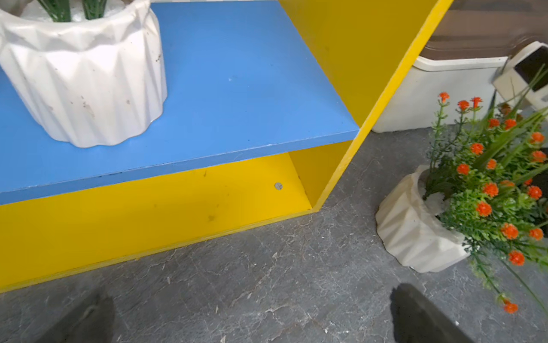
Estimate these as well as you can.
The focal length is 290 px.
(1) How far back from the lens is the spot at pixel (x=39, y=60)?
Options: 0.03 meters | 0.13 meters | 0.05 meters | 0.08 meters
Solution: 0.13 meters
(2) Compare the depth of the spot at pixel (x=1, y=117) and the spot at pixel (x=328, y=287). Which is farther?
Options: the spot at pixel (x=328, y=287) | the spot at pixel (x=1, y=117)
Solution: the spot at pixel (x=328, y=287)
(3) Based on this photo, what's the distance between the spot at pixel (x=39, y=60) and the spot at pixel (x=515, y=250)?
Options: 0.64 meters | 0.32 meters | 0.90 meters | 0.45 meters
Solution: 0.32 meters
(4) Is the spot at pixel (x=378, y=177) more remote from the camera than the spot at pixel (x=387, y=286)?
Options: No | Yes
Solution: Yes
